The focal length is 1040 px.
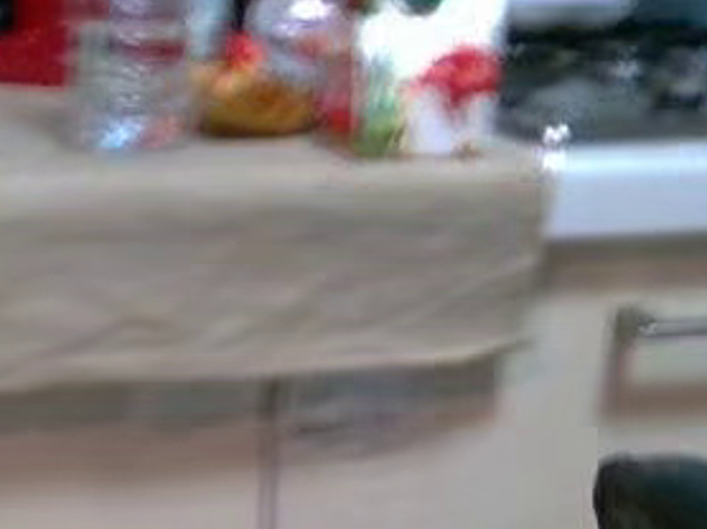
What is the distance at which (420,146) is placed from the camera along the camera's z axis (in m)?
0.519

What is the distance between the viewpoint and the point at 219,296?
480 mm

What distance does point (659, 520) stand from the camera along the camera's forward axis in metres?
0.092

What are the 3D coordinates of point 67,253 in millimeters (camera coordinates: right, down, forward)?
(-128, -5, 455)

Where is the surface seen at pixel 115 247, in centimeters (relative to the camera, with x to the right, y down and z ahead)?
(-10.7, -0.7, 46.1)

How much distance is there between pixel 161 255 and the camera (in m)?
0.468

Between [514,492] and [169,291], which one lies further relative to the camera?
[514,492]

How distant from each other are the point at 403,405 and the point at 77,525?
182 millimetres

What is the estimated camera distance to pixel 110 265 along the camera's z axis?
1.515ft

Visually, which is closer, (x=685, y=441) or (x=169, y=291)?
(x=169, y=291)

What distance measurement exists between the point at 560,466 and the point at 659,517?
518mm

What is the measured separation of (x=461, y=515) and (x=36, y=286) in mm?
274

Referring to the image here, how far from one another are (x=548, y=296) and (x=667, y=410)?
0.354 feet

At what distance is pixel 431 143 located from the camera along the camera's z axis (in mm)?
520

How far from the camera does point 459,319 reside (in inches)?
20.49

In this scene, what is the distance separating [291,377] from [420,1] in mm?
190

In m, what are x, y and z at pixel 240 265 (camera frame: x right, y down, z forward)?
(-0.053, 0.001, 0.480)

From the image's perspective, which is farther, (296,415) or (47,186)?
(296,415)

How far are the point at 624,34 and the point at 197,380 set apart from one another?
0.511 meters

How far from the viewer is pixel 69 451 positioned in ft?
1.656

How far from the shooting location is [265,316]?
489 mm
